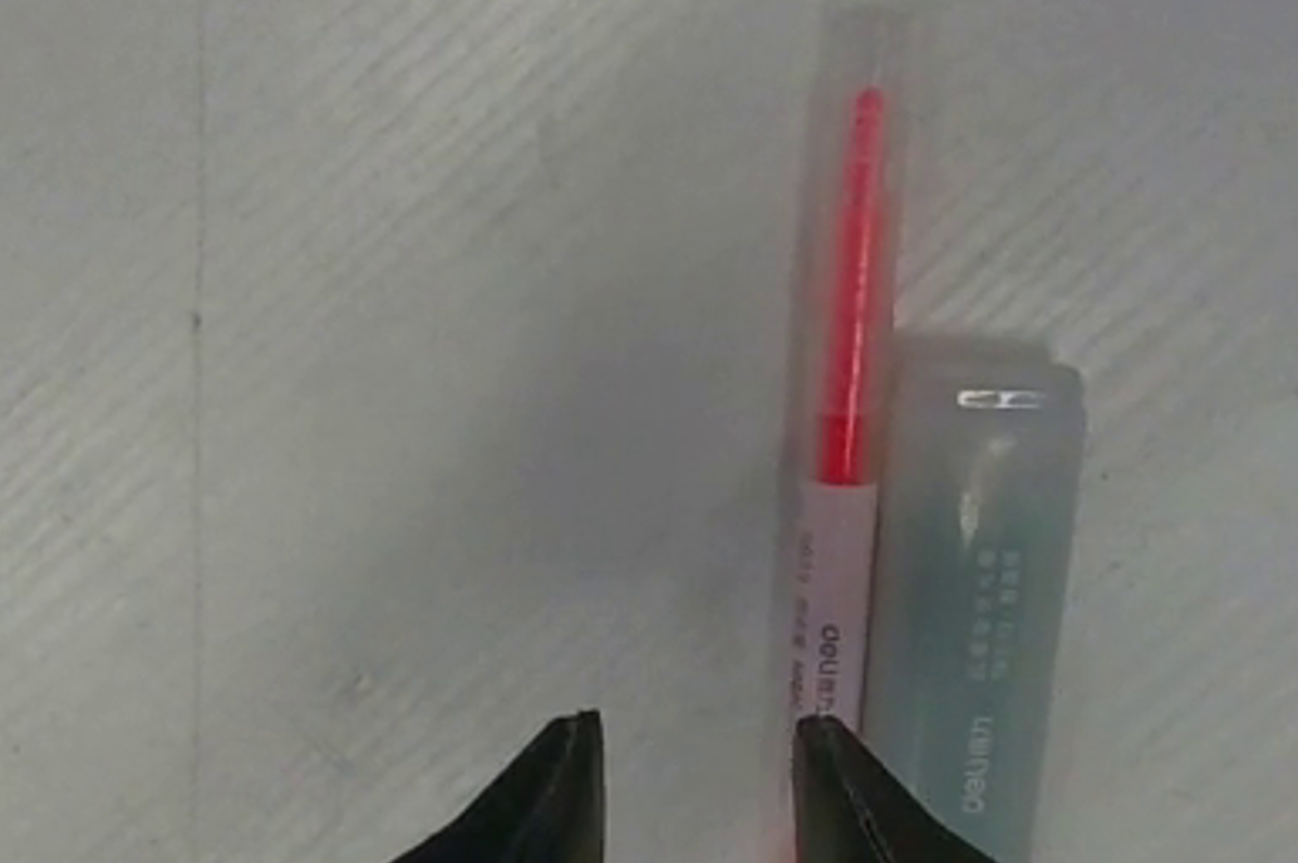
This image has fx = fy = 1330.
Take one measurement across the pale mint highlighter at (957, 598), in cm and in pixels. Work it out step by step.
Real size: about 2.5 cm
Opposite edges: (875, 588), (1059, 611)
Apparent size = sqrt((1059 - 875)^2 + (611 - 588)^2) = 185 px
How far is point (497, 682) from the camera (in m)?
0.177
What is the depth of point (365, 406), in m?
0.165
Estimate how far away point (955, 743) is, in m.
0.172
